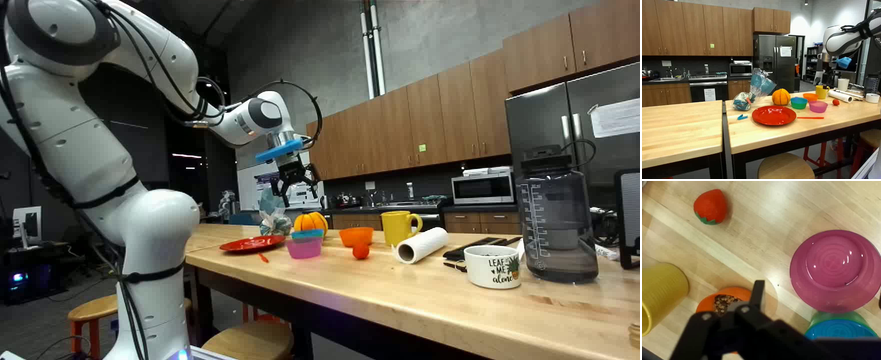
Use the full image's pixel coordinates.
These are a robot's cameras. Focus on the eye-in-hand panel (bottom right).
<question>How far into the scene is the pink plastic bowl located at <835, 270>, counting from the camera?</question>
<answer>Looks like 307 millimeters.</answer>
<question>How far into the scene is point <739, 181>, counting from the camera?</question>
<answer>Looks like 304 millimeters.</answer>
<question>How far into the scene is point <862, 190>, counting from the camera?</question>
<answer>Looks like 261 millimeters.</answer>
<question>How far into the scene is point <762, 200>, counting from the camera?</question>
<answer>Looks like 305 millimeters.</answer>
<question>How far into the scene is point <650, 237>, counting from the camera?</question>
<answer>Looks like 389 millimeters.</answer>
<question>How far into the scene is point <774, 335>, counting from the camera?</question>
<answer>Looks like 87 millimeters.</answer>
